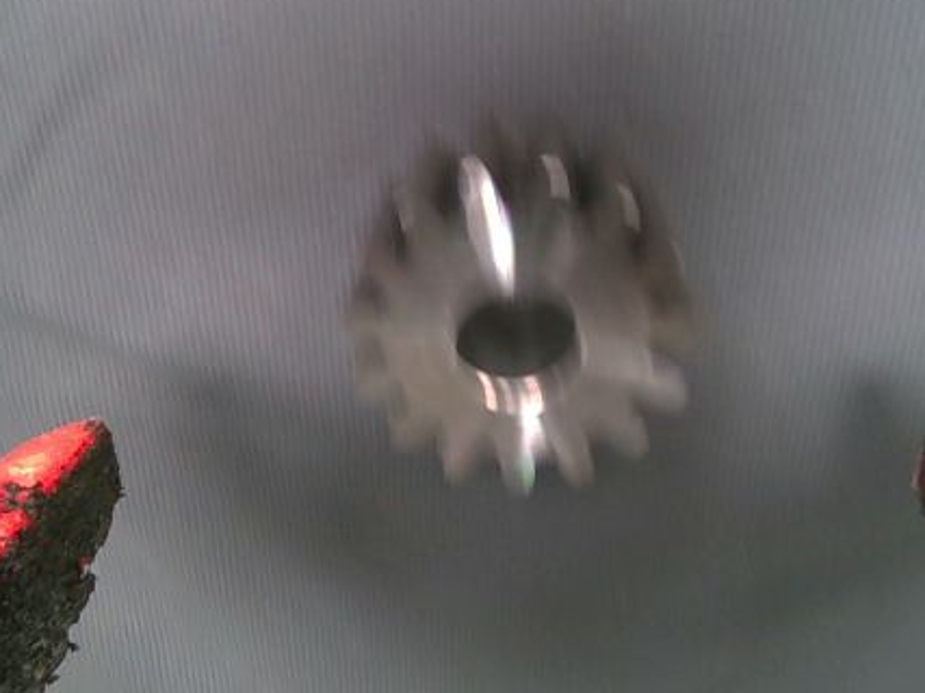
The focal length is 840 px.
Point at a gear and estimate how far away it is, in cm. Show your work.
Position in the image: (520, 315)
Opposite edges: (507, 483), (536, 142)
Size in pixels = √((536 − 507)² + (483 − 142)²) = 342 px
Actual size ≈ 4.5 cm
Distance = focal length × actual size ÷ size in pixels = 840 × 4.5 ÷ 342 = 11.1 cm
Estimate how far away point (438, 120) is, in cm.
11.3
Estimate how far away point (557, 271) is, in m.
0.094
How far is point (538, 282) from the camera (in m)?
0.095
